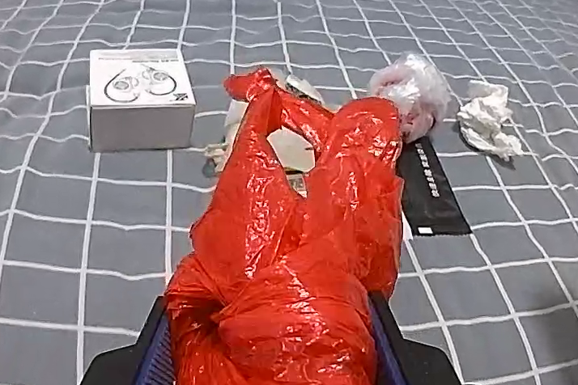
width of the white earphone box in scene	71 millimetres.
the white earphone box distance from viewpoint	322 millimetres.
